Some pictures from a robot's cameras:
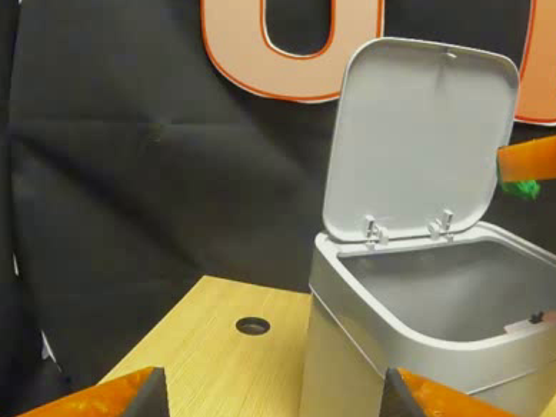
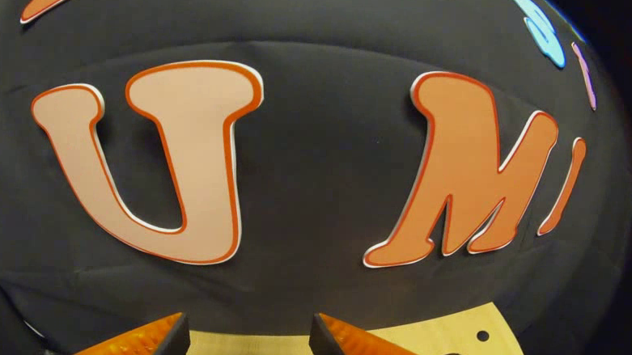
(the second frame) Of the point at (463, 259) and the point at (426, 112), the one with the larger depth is the point at (463, 259).
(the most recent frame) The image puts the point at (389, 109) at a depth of 27.4 cm.
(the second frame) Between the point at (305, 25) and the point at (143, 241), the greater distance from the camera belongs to the point at (143, 241).
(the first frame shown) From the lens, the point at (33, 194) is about 74.5 cm away.
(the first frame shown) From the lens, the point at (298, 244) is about 80.8 cm away.
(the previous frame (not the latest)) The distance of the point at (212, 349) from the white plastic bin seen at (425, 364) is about 46.6 cm.
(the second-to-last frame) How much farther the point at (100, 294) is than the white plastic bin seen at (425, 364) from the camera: 61.2 cm.
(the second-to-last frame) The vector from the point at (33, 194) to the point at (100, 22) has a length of 36.8 cm.
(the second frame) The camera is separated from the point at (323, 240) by 33.5 cm.
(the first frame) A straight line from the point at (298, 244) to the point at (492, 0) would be 55.2 cm long.
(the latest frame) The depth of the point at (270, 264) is 34.7 cm.
